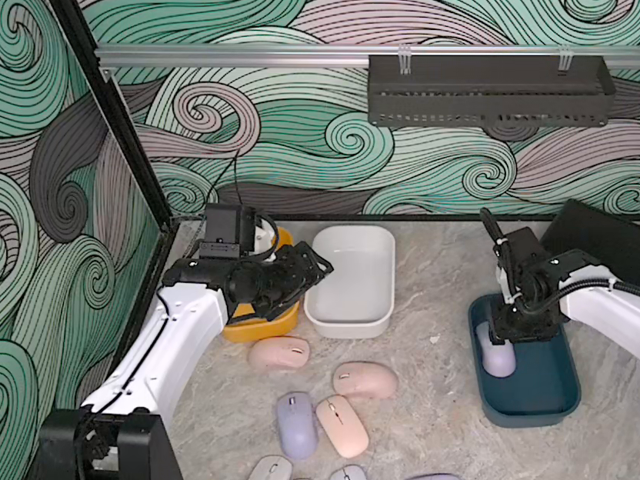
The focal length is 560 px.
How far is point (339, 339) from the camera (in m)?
1.033
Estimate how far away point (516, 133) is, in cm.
113.4
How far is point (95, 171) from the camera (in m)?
1.021
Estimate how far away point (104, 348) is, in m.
1.046
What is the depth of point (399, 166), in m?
1.178
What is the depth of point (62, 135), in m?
0.923
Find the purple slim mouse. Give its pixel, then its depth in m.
(298, 425), 0.906 m
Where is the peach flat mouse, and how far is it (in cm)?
(335, 417), 91.6 cm
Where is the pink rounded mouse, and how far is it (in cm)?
(363, 381), 95.3 cm
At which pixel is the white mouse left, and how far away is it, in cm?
(270, 476), 85.3 cm
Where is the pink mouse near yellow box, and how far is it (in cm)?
(267, 352), 99.6 cm
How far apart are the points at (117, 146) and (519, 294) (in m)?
0.839
